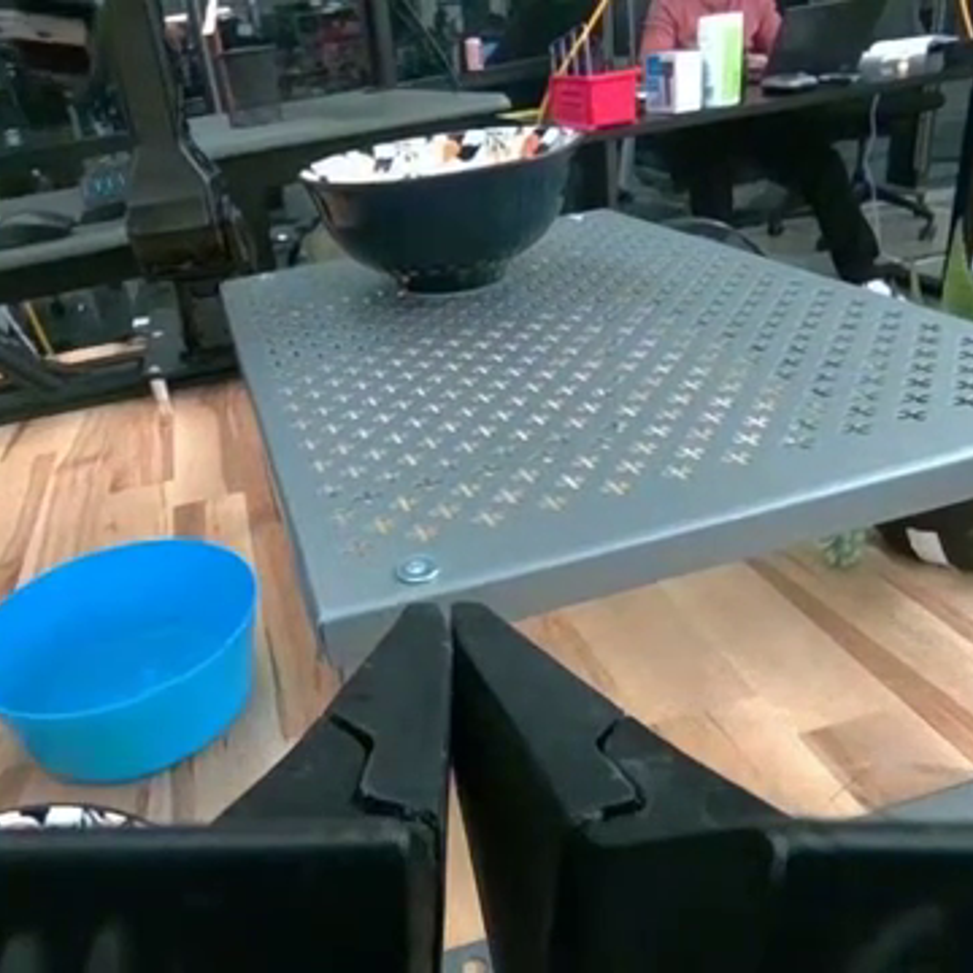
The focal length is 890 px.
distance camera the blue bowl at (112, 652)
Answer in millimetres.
409 millimetres
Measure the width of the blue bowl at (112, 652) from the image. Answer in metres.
0.112 metres
